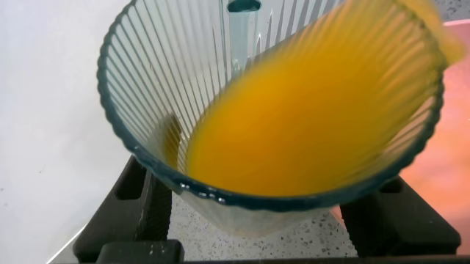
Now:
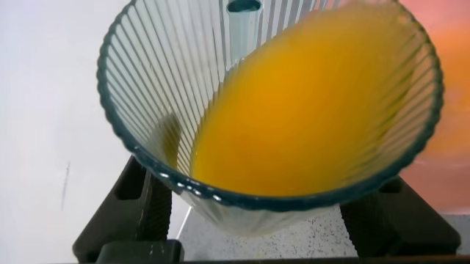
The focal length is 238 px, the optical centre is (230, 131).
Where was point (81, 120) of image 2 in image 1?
[22, 51]
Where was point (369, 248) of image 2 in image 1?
on the gripper
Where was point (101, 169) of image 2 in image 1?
[23, 120]
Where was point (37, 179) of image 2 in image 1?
out of view
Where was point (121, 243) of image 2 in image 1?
on the gripper
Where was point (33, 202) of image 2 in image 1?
out of view
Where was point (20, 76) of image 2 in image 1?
out of view
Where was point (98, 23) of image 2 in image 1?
out of view
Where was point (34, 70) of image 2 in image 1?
out of view
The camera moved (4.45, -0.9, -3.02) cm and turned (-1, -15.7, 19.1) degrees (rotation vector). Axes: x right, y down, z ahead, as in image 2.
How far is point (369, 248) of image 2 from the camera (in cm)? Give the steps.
In image 1: it moves with the camera, so can't triangulate
Depth: about 8.0 cm
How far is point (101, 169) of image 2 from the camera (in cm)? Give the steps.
In image 1: (23, 120)
Lens distortion: small
Without the rotation = (23, 120) rotated by (1, 15.7, -19.1) degrees = (122, 165)
Parallax in x = 122 - 101 = 21 px
Pixels from centre = 122 - 230 = -108 px
Depth = (focal length * move right - pixels from centre * move ahead) / parallax = (238 * 4.45 - (-108) * (-3.02)) / 21 = (1059.1 - 326.16) / 21 = 732.94 / 21 = 34.9 cm
